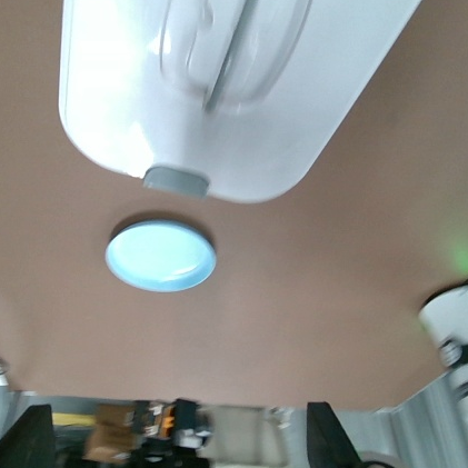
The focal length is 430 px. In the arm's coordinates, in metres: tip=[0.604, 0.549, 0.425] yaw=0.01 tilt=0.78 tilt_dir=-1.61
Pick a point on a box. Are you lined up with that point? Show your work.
Box: pixel (218, 86)
Spot straight below the gripper: (205, 58)
Gap right in the picture ≈ 0.010 m
Gap up in the picture ≈ -0.022 m
Picture right, in the arm's axes = (cos(yaw), sin(yaw)) = (cos(0.01), sin(0.01)) = (1.000, 0.010)
Picture up, in the arm's axes = (-sin(yaw), cos(yaw)) = (-0.010, 1.000)
Move = gap right × picture right + gap up × picture up = 0.010 × (1.000, 0.010) + (-0.022) × (-0.010, 1.000) = (0.010, -0.022) m
Target = tip + move = (0.604, 0.549) + (0.010, -0.022) = (0.614, 0.527) m
Length of the move = √(0.010² + (-0.022)²) = 0.024 m
Lined up (within 0.02 m)? 0.024 ≥ 0.02, so no
